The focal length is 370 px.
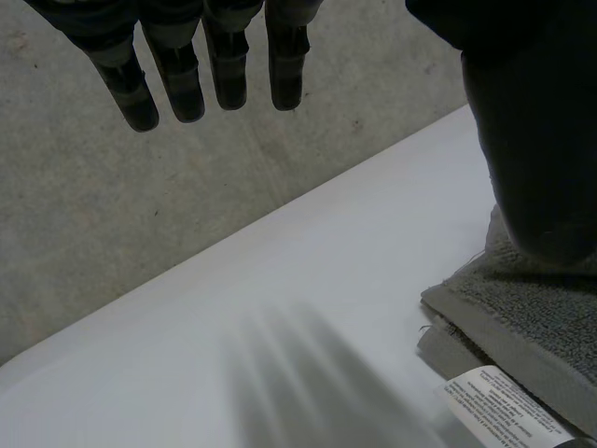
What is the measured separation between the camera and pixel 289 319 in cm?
34.4

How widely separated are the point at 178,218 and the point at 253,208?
0.137 m

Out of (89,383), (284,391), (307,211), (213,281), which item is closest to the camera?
(284,391)

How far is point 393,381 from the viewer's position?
9.01 inches

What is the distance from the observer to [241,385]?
28.8 cm

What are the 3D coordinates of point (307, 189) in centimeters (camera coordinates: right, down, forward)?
(1.6, -7.3, 72.5)

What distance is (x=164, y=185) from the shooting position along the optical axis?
2.079 feet

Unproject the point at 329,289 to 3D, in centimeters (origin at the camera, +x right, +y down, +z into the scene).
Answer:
(3.0, 6.2, 36.0)

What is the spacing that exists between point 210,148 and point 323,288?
0.391 metres

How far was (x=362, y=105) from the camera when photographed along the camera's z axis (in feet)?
2.404

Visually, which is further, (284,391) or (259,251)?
(259,251)

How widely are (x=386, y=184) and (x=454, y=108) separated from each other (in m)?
0.372

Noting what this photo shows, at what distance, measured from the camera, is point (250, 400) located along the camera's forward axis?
26.9cm

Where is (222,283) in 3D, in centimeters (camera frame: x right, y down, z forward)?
(-10.4, 7.6, 49.3)

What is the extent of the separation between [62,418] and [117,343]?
115 mm

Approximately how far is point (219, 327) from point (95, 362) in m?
0.185

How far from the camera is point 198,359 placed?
0.350 metres

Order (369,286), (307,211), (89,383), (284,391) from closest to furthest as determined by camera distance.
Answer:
(284,391) → (369,286) → (89,383) → (307,211)

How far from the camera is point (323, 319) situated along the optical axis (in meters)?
0.321

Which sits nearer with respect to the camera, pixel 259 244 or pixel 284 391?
pixel 284 391

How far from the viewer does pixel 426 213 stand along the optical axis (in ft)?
1.395

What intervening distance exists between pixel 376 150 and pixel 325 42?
0.232 meters
